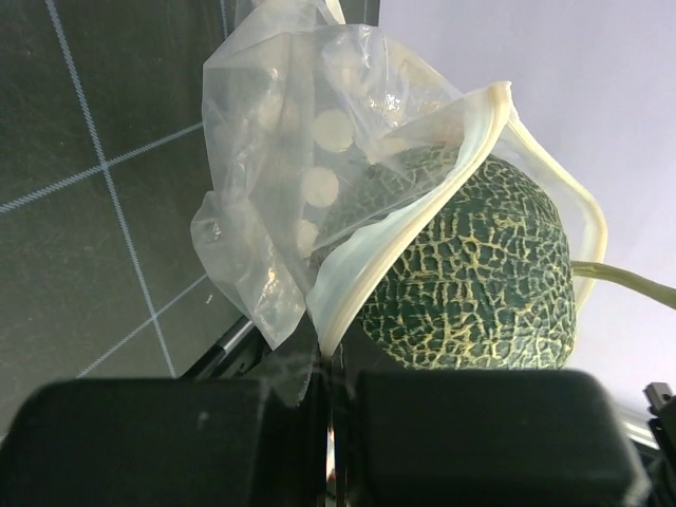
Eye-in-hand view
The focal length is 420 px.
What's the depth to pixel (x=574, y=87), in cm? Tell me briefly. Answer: The camera is separated from pixel (x=574, y=87) by 43.7 cm.
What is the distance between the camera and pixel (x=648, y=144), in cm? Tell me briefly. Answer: Pixel (x=648, y=144) appears at a camera distance of 43.3 cm.
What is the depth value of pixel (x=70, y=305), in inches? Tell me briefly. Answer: Along the camera's viewing axis, pixel (x=70, y=305) is 8.5 in out.
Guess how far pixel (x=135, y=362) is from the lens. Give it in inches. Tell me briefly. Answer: Pixel (x=135, y=362) appears at a camera distance of 10.7 in.
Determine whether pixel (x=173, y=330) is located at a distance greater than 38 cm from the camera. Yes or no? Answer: no
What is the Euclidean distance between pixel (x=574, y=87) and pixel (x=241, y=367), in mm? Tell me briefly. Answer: The vector from pixel (x=574, y=87) to pixel (x=241, y=367) has a length of 445 mm.
